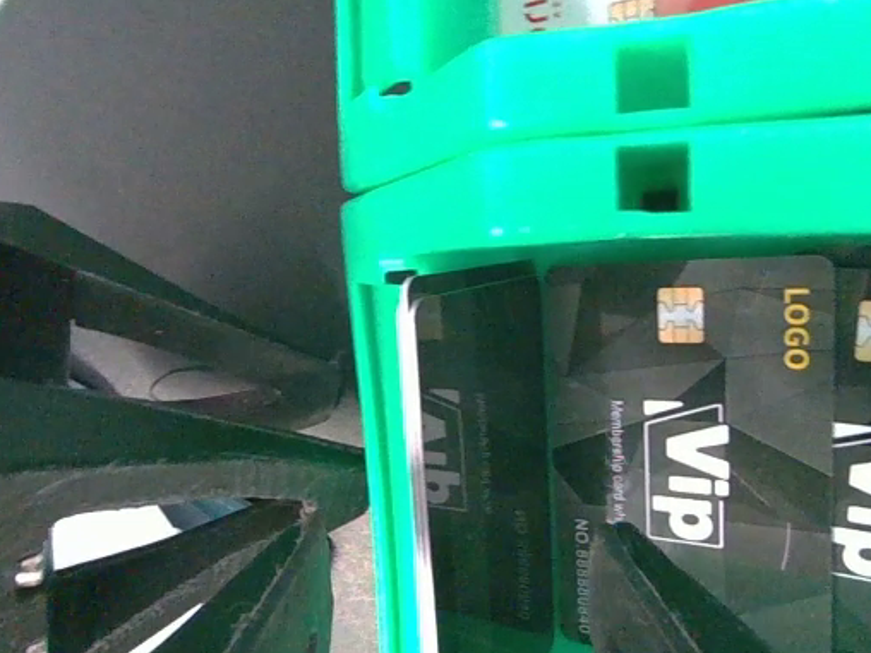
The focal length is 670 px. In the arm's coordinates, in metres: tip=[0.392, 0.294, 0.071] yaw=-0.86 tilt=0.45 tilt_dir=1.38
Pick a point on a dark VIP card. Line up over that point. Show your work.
Dark VIP card: at (693, 425)
Spot straight below the gripper: (502, 493)
Offset right in the picture ≈ 0.033 m
Offset up in the picture ≈ 0.011 m
Picture right, in the arm's axes = (cos(yaw), sin(yaw)) = (cos(-0.86), sin(-0.86)) = (0.652, -0.758)
Picture up, in the arm's axes = (-sin(yaw), cos(yaw)) = (0.758, 0.652)
Move = offset right · picture right + offset up · picture up = 0.033 · (0.652, -0.758) + 0.011 · (0.758, 0.652) = (0.030, -0.018) m
Goal = tip + move = (0.392, 0.294) + (0.030, -0.018) = (0.422, 0.276) m
Distance to move = √(0.030² + (-0.018)²) = 0.035 m
Already lined up (within 0.02 m)? 0.035 ≥ 0.02, so no
